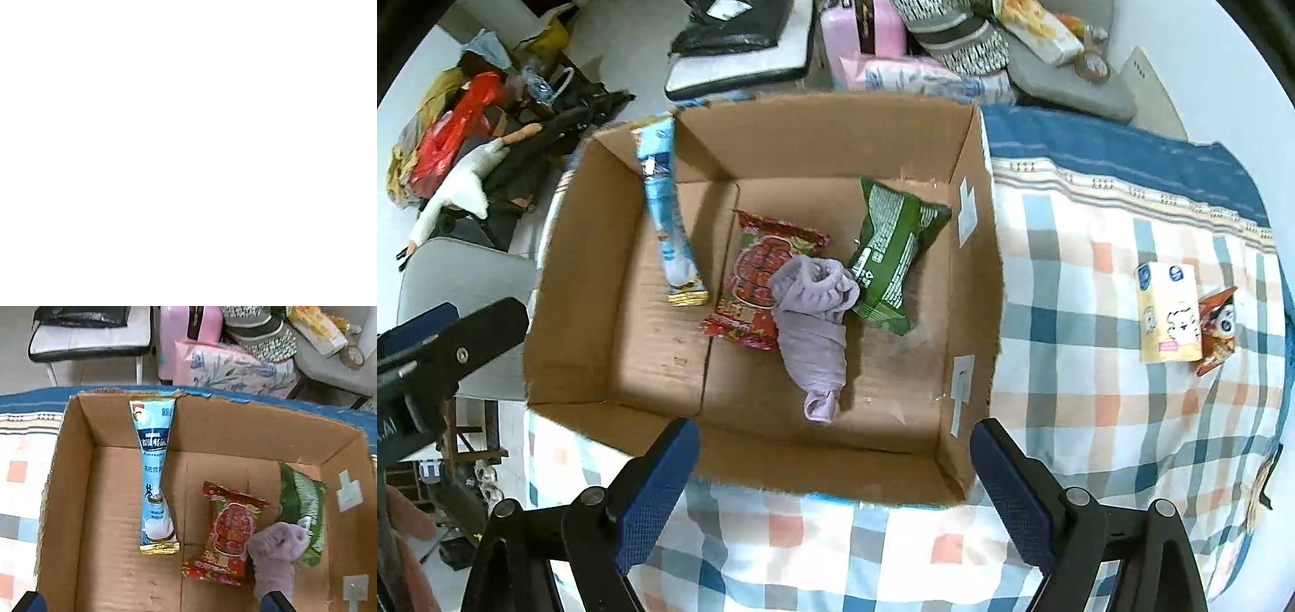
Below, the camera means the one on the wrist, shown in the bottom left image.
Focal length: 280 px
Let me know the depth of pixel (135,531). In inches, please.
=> 12.3 in from the camera.
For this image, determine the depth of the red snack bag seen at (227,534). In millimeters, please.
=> The camera is 303 mm from the red snack bag seen at (227,534).
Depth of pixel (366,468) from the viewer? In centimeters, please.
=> Pixel (366,468) sits about 29.0 cm away.
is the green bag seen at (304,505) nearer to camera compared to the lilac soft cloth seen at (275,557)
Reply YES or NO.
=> NO
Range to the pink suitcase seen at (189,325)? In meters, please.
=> 0.957 m from the camera.
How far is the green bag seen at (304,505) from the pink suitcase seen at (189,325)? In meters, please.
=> It's about 0.853 m.
